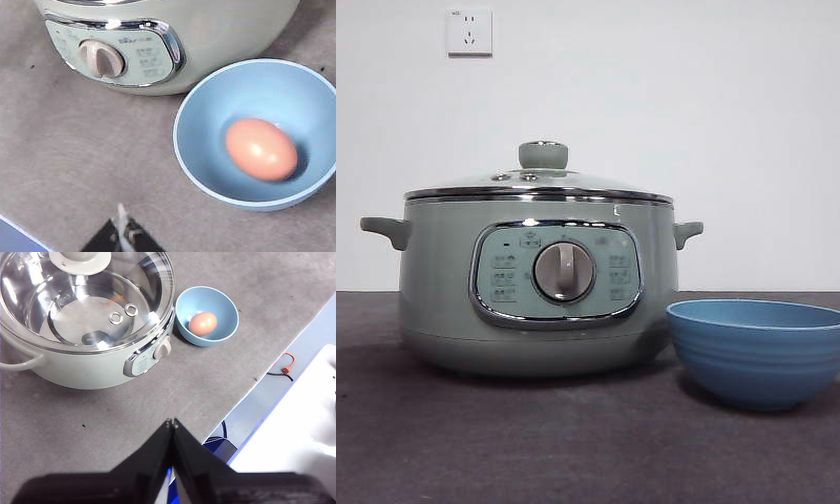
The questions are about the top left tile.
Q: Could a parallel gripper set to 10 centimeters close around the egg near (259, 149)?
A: yes
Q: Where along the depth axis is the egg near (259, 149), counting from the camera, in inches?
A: About 13.0 inches from the camera.
